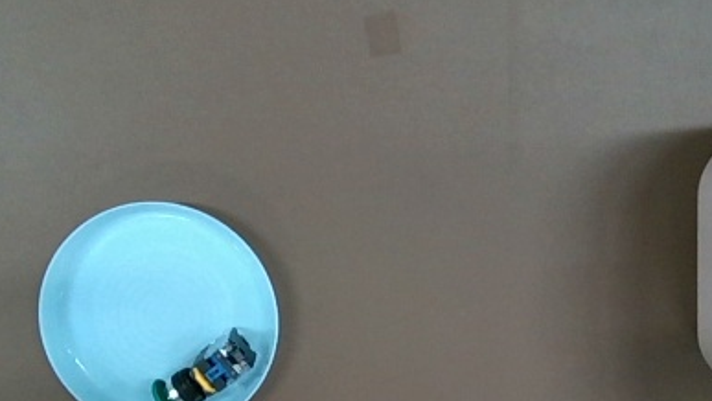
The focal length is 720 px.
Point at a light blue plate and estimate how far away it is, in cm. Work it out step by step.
Pixel: (149, 282)
Endpoints: (39, 318), (276, 318)
Size in pixels = 276 - 39 = 237 px
True size ~ 18.1 cm
Depth = focal length * true size / size in pixels = 720 * 18.1 / 237 = 55.0 cm
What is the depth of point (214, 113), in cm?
53.7
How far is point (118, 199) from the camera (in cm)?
55.0
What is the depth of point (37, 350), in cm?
57.4
